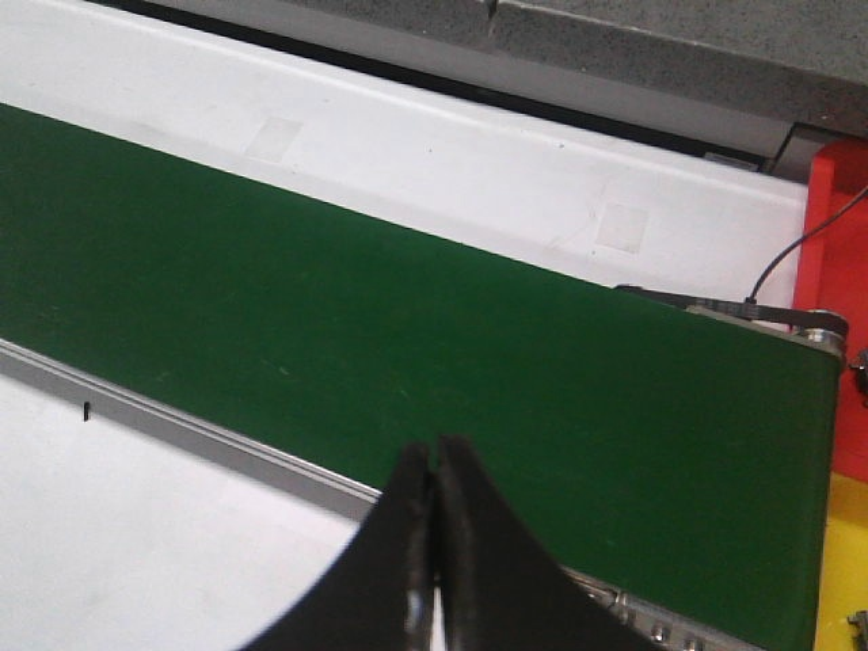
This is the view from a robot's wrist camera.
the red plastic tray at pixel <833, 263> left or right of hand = right
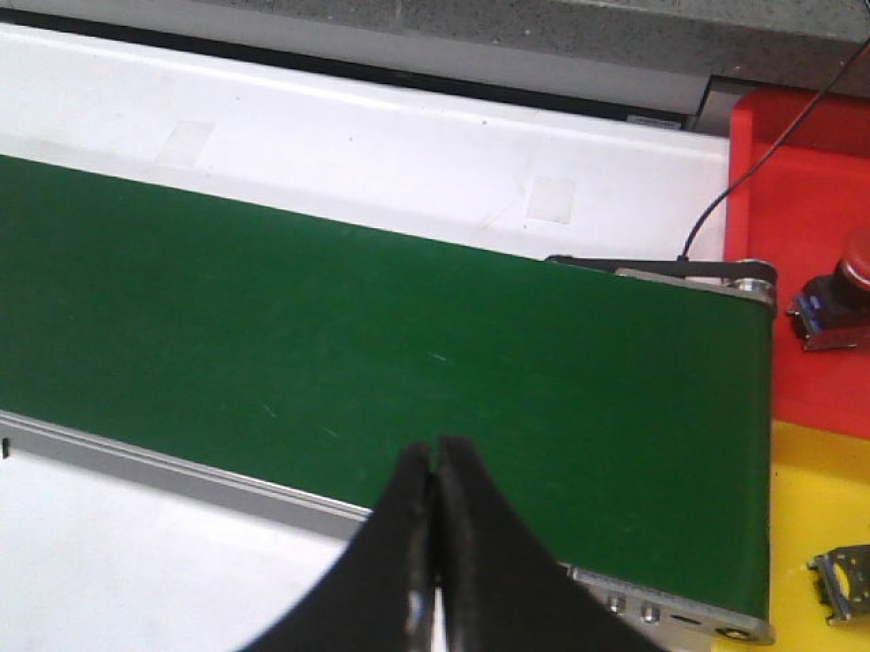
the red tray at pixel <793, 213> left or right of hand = right
